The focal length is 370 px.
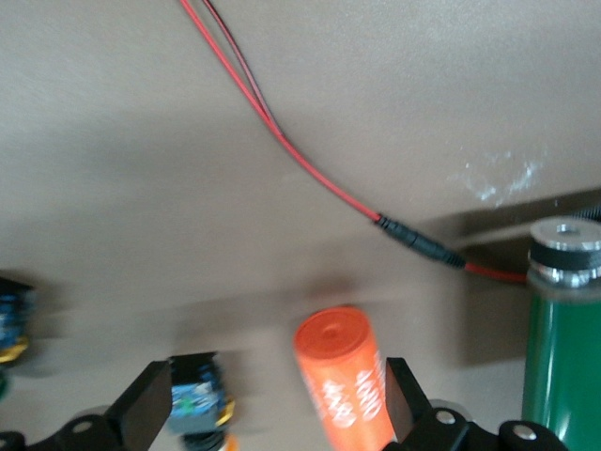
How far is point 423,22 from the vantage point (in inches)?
6.66

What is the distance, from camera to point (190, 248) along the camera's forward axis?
0.21 meters

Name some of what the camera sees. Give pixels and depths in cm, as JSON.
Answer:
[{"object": "servo motor", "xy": [198, 402], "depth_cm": 22.1}]

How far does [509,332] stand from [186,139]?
0.23m

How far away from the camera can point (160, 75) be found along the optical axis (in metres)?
0.17

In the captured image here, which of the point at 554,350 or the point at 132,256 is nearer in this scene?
the point at 554,350

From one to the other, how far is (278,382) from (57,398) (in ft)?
0.51

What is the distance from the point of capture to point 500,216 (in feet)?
0.68

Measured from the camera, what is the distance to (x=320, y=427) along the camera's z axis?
0.886 feet

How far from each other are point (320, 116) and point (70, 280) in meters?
0.18

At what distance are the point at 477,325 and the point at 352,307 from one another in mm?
84

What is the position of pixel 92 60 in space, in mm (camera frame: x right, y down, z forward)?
(-100, -80, 172)

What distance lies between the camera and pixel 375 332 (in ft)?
0.78

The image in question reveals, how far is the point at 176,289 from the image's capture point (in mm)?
222

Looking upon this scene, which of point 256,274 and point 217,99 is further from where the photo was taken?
point 256,274

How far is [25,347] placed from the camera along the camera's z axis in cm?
23.4

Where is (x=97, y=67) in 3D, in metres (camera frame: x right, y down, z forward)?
(-0.099, -0.078, 0.173)

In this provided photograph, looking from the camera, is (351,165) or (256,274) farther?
(256,274)
